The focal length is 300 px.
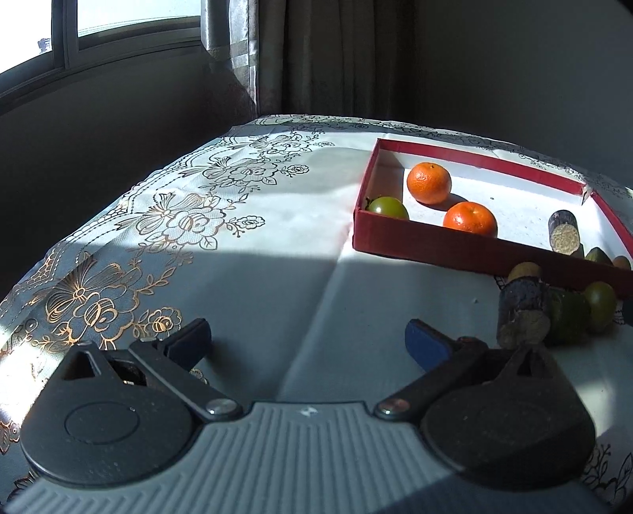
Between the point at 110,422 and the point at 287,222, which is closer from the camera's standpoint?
the point at 110,422

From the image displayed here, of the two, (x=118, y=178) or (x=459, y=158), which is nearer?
(x=459, y=158)

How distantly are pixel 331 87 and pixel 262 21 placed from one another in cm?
28.3

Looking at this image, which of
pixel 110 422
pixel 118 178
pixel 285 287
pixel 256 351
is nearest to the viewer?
pixel 110 422

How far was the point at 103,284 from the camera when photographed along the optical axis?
0.182 meters

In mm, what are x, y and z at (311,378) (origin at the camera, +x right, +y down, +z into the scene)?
(1, 62, 133)

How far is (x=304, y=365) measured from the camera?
140 millimetres

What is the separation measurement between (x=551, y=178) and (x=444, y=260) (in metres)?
0.254

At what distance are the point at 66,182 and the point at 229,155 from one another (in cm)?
46.4

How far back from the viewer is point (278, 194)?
28.4 centimetres

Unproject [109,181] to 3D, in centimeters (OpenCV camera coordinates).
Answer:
(-48.1, -16.7, 57.9)

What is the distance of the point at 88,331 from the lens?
5.71 inches

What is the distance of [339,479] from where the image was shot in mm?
40

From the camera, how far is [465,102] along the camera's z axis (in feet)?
3.271

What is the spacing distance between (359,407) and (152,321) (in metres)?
0.145

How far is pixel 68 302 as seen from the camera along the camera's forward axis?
164 millimetres

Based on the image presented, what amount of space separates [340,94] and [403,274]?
74.6cm

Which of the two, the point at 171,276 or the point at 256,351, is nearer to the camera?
the point at 256,351

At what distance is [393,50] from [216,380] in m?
1.208

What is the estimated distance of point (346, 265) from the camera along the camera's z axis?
0.201m

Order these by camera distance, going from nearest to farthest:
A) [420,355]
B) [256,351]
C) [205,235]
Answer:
1. [420,355]
2. [256,351]
3. [205,235]

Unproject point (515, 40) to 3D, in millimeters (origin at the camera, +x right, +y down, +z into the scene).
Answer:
(828, -847, 725)

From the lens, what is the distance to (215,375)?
13.3 cm
